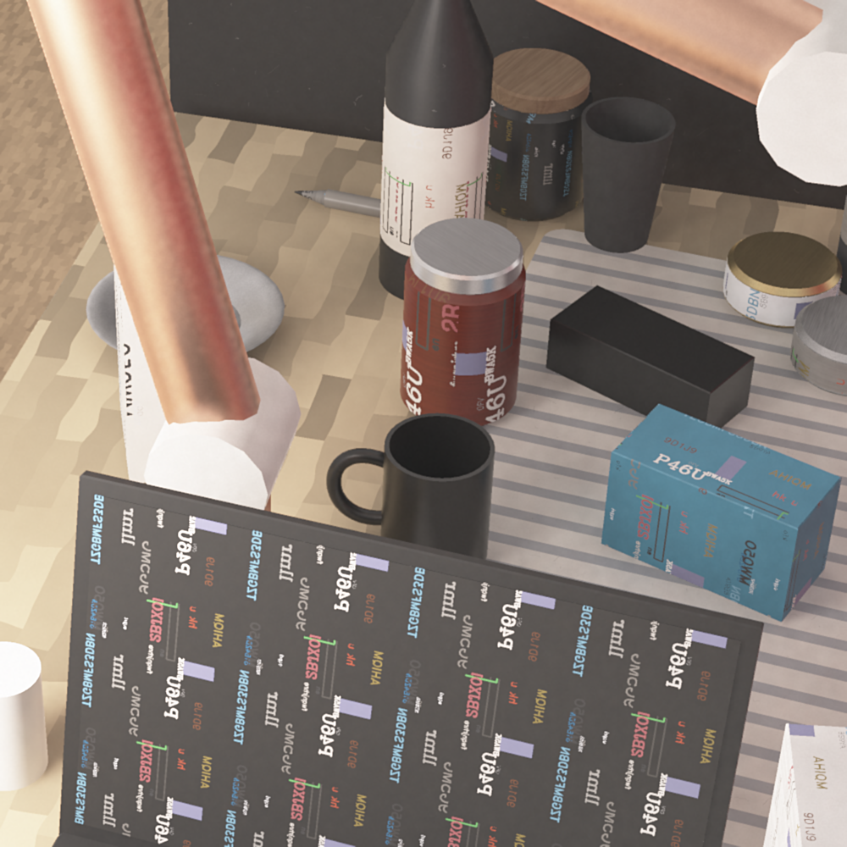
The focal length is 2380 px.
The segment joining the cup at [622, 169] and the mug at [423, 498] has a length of 1.3 feet.
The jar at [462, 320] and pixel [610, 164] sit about 0.8 feet from each other.
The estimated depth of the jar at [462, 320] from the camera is 5.2 feet.
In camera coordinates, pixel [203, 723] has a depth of 4.1 feet.
